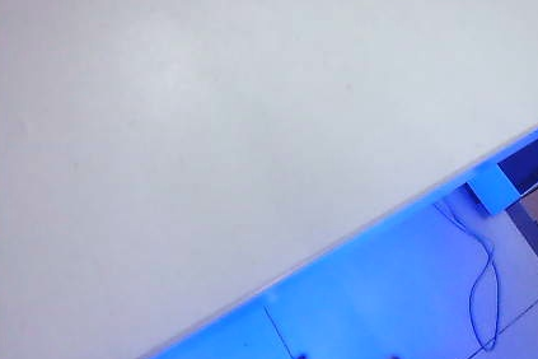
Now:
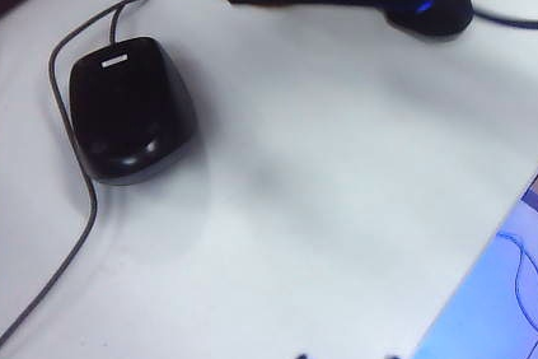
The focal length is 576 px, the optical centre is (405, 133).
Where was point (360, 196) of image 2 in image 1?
out of view
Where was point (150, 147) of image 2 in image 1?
out of view
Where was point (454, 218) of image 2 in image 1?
out of view
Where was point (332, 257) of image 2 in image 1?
[432, 8]
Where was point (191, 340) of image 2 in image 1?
[235, 0]
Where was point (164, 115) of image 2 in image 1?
out of view
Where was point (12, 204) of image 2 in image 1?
out of view
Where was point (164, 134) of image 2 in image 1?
out of view
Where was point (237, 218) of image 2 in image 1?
out of view
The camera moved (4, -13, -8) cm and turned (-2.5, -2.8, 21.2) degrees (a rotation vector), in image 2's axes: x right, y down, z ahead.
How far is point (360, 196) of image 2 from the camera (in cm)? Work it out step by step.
In image 1: out of view, so can't triangulate
Depth ≈ 33.4 cm
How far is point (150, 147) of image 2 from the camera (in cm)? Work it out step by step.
In image 1: out of view, so can't triangulate
Depth ≈ 28.5 cm
